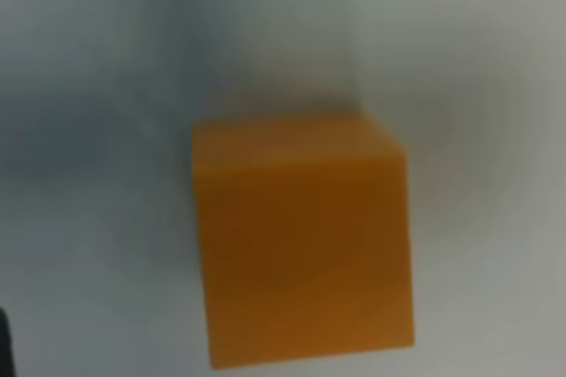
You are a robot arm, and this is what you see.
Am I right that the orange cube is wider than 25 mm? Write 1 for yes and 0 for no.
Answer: 1
